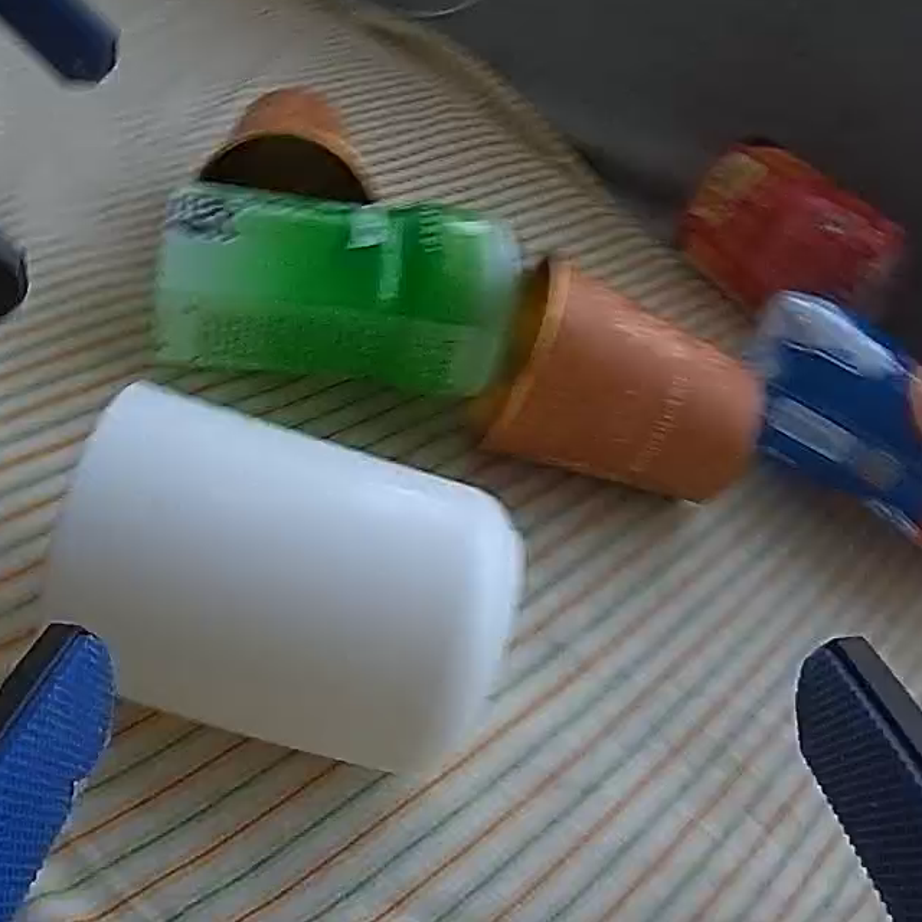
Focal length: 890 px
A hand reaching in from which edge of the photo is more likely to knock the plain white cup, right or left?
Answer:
left
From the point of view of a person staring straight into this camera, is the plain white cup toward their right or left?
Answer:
right
